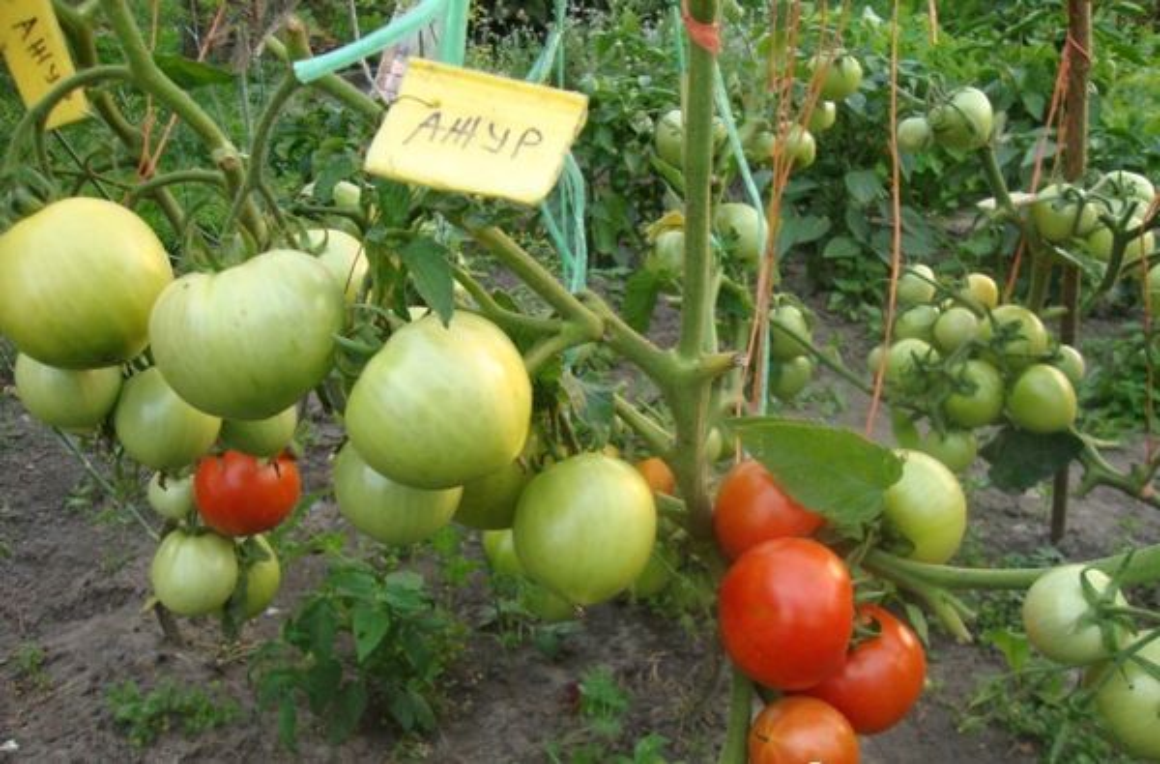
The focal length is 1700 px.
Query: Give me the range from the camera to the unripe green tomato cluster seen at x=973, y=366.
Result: Approximately 1.109 metres.
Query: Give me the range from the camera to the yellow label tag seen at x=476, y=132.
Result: Approximately 0.664 metres.
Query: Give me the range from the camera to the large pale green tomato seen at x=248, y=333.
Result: Approximately 0.650 metres.
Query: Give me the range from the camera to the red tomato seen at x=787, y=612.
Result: Approximately 0.732 metres.
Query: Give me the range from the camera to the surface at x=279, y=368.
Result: Approximately 0.657 metres.
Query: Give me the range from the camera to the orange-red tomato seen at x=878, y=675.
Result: Approximately 0.777 metres.
